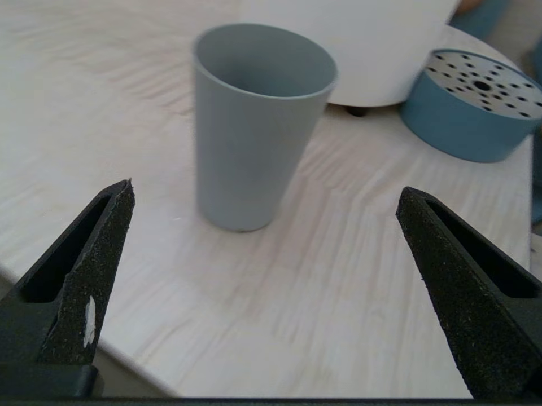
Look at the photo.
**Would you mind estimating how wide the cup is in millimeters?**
Around 67 mm

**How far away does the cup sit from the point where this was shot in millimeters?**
Around 186 mm

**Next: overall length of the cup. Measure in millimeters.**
Around 127 mm

